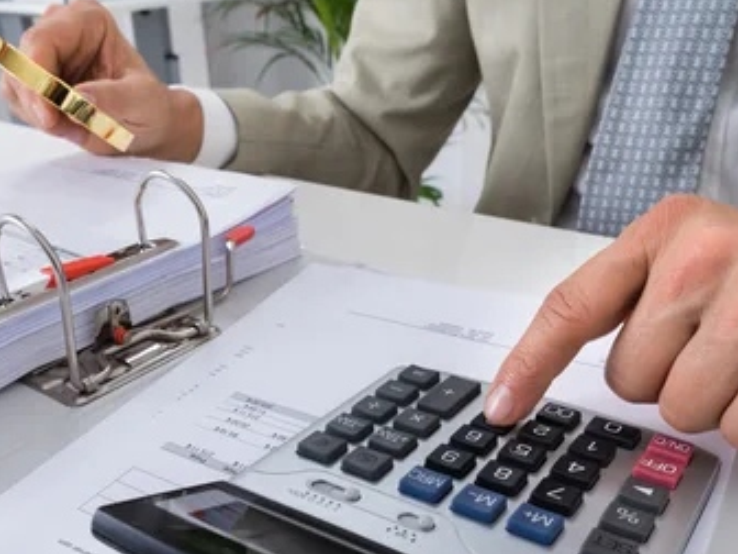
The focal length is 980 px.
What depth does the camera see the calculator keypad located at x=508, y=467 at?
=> 30.1 centimeters
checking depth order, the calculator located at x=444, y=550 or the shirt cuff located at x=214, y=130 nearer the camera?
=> The calculator
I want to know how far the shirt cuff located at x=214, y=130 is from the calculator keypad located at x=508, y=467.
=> 40.0 centimeters
